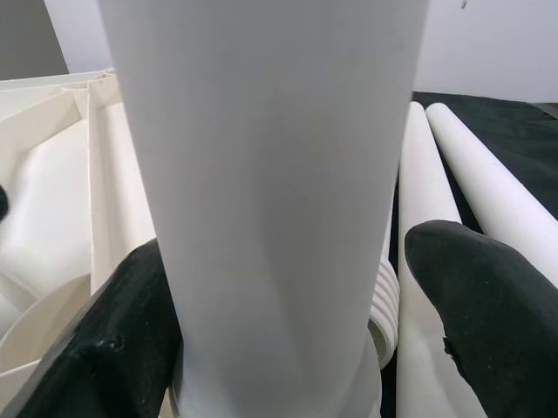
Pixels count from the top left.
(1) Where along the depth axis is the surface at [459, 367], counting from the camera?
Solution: 7.6 centimetres
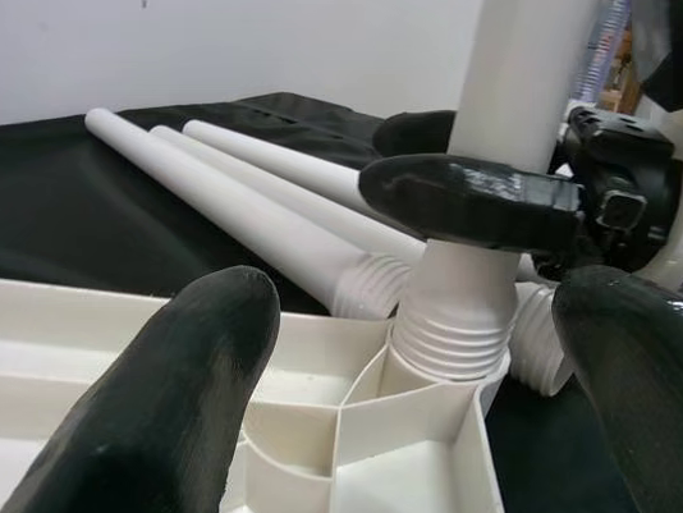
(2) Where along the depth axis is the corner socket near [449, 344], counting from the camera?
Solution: 19.4 centimetres
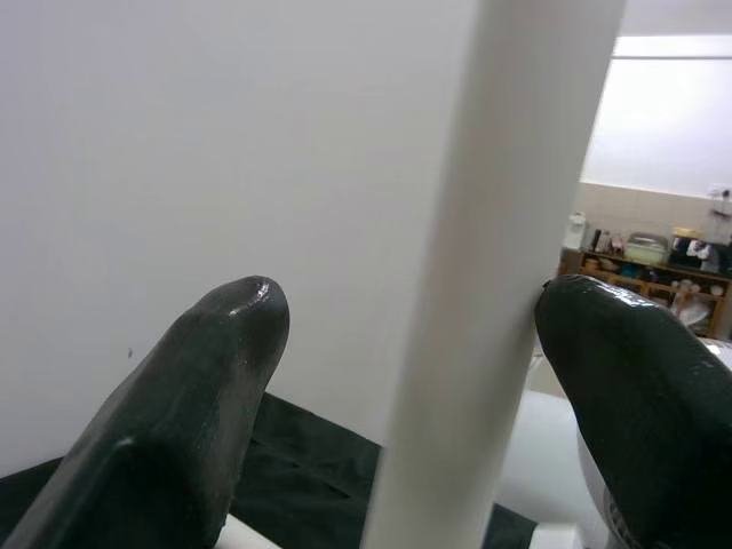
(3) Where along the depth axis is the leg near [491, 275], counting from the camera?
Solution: 9.4 centimetres
